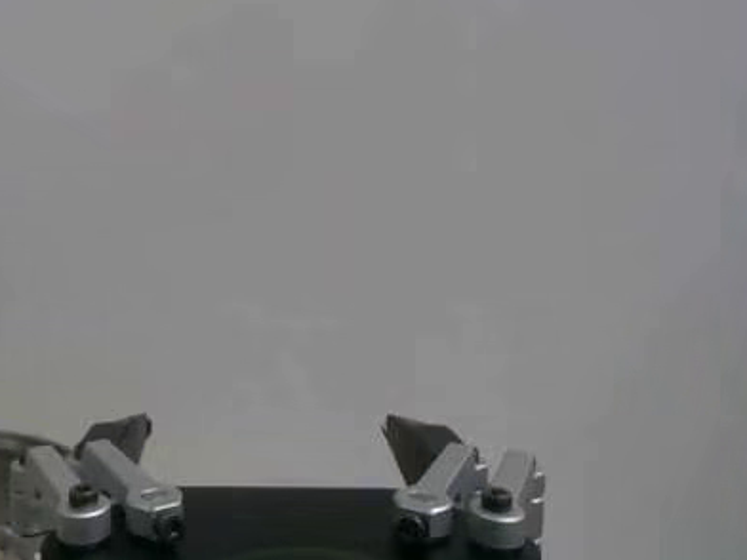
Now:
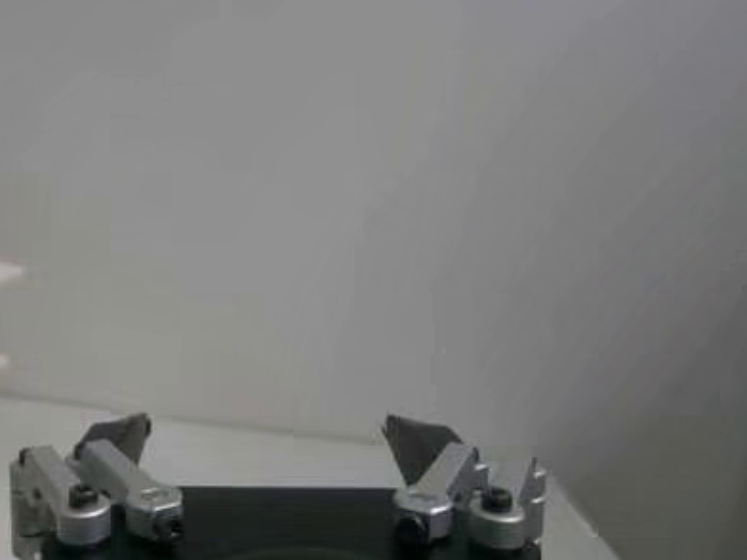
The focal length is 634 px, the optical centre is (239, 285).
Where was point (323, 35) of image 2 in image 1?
[473, 200]
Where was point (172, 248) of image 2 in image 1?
[309, 451]
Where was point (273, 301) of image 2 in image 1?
hidden
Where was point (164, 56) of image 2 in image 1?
[289, 235]
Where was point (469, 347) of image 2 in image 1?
out of view
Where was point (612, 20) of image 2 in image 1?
out of view
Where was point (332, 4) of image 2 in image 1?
[482, 165]
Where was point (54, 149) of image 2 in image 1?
[172, 341]
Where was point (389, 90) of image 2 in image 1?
[564, 257]
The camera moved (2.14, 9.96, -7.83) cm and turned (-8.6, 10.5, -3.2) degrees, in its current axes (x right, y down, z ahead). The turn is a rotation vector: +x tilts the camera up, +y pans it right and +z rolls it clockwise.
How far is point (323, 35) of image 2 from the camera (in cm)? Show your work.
Same point in image 1: (473, 200)
Lens distortion: small
Without the rotation = (473, 200) rotated by (8.6, -10.5, 3.2) degrees = (360, 117)
Shift in y = 117 - 35 = 82 px
Pixels from centre = 117 - 285 = -168 px
Depth = (focal length × move down - pixels from centre × move ahead) / shift = (634 × 9.96 - (-168) × (-7.83)) / 82 = (6314.64 - 1315.44) / 82 = 4999.2 / 82 = 61.0 cm
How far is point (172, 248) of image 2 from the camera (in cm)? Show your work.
Same point in image 1: (309, 451)
Lens distortion: small
Without the rotation = (309, 451) rotated by (8.6, -10.5, 3.2) degrees = (185, 352)
Shift in y = 352 - 248 = 104 px
Pixels from centre = 352 - 285 = 67 px
Depth = (focal length × move down - pixels from centre × move ahead) / shift = (634 × 9.96 - 67 × (-7.83)) / 104 = (6314.64 - (-524.61)) / 104 = 6839.25 / 104 = 65.8 cm
